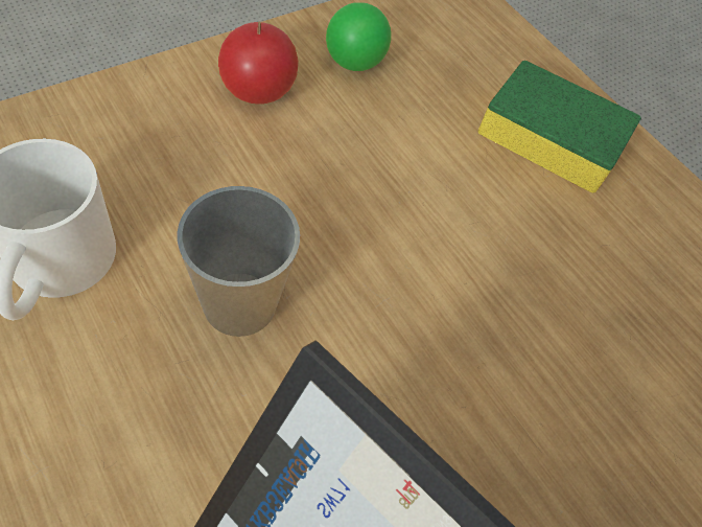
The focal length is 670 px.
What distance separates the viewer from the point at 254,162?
0.529 meters

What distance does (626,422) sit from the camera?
1.482 ft

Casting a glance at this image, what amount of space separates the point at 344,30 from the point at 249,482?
0.410 m

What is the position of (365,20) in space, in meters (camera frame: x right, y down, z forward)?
(0.011, -0.201, 0.556)

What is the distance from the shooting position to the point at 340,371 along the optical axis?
0.749 feet

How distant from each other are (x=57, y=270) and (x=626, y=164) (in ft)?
1.507

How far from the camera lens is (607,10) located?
172.6cm

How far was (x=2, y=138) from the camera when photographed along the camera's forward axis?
1.667ft

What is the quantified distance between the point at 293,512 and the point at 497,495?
0.202m

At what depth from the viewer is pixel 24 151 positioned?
41.8 cm

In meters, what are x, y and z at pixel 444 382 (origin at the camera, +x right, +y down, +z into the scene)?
(0.062, 0.079, 0.449)

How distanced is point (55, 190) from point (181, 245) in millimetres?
141

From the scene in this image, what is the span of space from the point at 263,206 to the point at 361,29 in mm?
221

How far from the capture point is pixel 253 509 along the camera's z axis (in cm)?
26.3

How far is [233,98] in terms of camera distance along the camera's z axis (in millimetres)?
564

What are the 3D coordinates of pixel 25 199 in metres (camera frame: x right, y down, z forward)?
(-0.226, -0.045, 0.450)

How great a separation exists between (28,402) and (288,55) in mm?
318

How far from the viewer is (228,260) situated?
45.4 centimetres
